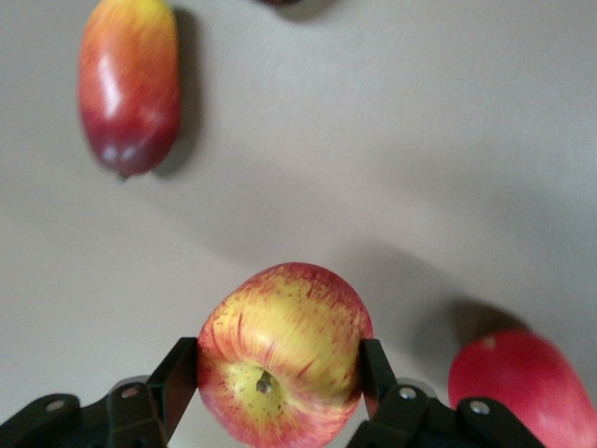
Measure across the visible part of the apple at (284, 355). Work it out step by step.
Physical span ≈ 6.3 cm
Edge pixels: (198, 355), (357, 355)
Span in pixels = 357 - 198 = 159 px
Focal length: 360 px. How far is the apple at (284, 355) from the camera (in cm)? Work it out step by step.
Depth = focal length * physical span / span in pixels = 360 * 6.3 / 159 = 14.3 cm
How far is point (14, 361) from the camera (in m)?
0.435
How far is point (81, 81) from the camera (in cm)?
22.9
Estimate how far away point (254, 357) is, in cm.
13.1
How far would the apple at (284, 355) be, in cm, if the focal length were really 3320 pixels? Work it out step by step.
Depth = focal length * physical span / span in pixels = 3320 * 6.3 / 159 = 131.5 cm
